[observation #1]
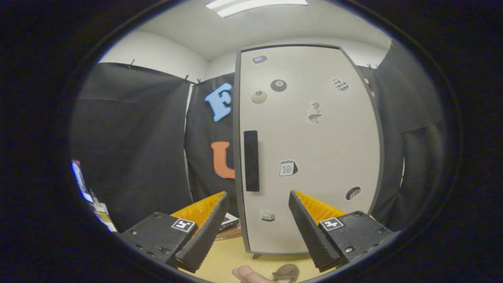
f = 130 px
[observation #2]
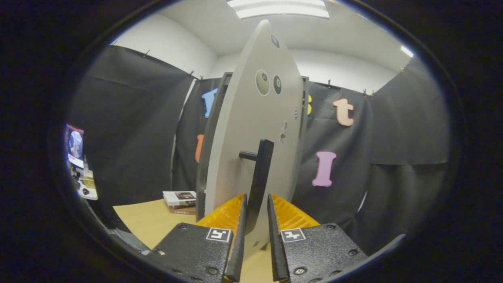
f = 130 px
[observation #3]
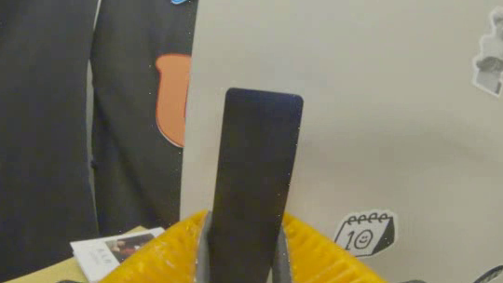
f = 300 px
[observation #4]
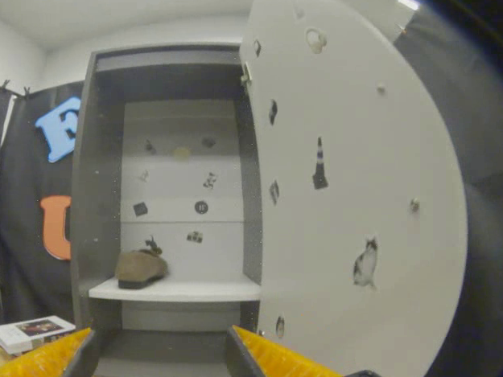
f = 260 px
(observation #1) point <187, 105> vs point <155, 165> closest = Point <155, 165>
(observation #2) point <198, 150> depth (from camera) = 107.1 centimeters
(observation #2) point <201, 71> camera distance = 148.4 centimeters
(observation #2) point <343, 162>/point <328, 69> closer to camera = Point <343, 162>
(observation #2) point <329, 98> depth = 88.0 centimeters
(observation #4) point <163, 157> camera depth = 71.9 centimeters
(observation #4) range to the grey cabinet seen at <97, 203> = 47.9 centimeters
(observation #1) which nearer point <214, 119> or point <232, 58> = Point <214, 119>
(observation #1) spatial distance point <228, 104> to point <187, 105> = 44.9 centimeters
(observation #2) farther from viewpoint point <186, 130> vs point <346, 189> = Point <186, 130>
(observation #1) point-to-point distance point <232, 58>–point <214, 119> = 133.5 centimeters
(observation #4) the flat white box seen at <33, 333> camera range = 40.4 centimeters
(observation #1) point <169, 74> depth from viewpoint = 81.4 centimeters
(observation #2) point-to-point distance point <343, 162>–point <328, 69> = 133.5 centimeters
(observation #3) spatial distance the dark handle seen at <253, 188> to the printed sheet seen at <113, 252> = 60.5 centimeters
